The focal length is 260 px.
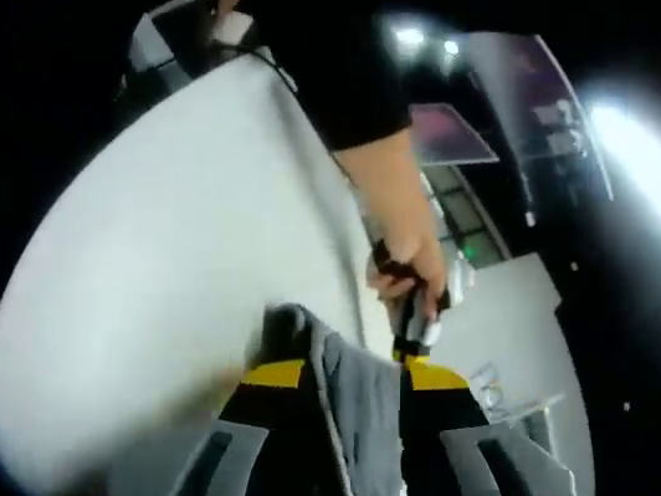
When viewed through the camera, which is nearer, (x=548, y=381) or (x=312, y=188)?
(x=312, y=188)

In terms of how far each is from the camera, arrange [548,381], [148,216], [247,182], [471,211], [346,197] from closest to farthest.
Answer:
1. [148,216]
2. [247,182]
3. [346,197]
4. [548,381]
5. [471,211]

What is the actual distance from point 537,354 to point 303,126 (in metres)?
3.061

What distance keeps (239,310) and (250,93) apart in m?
0.168

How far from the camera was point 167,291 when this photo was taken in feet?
0.258

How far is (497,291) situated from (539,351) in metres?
0.879

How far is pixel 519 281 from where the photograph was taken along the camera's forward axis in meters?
2.430

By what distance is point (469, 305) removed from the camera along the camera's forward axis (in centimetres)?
256.1

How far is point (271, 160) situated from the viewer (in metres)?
0.199

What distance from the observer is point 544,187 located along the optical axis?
19.36 inches

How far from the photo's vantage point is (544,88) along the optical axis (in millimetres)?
456

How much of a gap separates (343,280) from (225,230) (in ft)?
0.752

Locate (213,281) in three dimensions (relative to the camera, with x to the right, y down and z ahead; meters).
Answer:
(-0.051, 0.015, 0.105)

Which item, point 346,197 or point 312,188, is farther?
point 346,197

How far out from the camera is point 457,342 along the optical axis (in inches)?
95.29

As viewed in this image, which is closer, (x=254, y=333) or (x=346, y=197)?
(x=254, y=333)

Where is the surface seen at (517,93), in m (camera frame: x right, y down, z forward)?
(0.511, -0.429, 0.499)

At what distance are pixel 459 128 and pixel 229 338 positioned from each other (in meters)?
0.733

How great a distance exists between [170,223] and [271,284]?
7.7 centimetres

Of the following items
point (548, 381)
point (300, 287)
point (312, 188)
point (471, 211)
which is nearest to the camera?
point (300, 287)

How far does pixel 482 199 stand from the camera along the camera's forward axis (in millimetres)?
3794

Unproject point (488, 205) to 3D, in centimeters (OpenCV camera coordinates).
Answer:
(253.5, -67.5, 365.5)

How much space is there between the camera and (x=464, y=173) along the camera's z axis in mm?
4274
